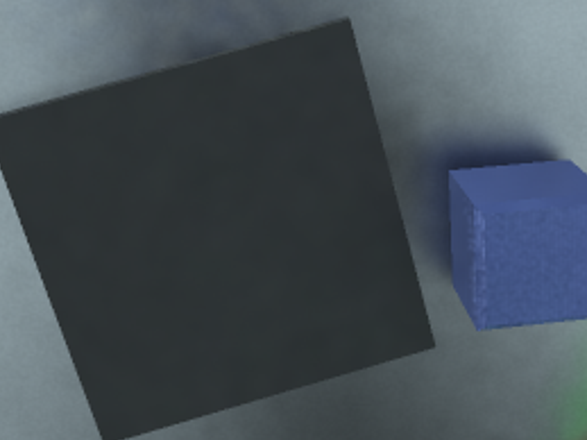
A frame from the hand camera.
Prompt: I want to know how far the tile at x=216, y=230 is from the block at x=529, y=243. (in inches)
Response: Roughly 2.1 inches

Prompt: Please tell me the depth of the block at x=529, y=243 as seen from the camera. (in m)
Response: Roughly 0.171 metres

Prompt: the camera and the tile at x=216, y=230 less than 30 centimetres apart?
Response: Yes

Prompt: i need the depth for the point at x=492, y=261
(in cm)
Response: Roughly 17.1 centimetres

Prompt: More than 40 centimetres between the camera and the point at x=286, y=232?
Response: No

